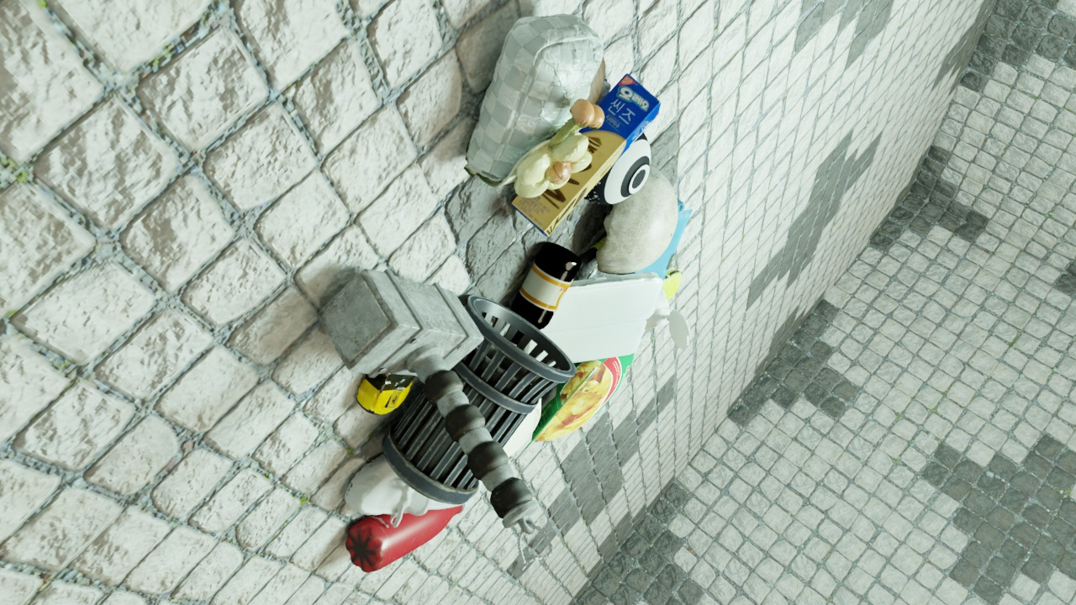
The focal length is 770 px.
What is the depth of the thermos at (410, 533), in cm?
117.5
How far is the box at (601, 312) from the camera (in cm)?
119.8
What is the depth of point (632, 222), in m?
1.113
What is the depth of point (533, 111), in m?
0.712
